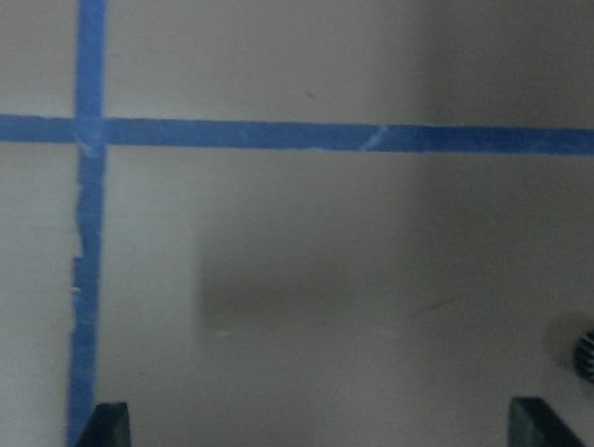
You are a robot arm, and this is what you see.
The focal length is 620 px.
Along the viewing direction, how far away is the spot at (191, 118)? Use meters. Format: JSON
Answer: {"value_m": 0.222}
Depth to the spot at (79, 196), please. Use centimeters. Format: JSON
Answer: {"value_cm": 22.1}
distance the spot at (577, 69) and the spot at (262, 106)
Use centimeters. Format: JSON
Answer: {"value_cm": 11.7}
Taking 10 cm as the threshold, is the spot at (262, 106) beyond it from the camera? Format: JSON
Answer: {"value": true}
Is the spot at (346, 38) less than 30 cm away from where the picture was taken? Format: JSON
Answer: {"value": true}
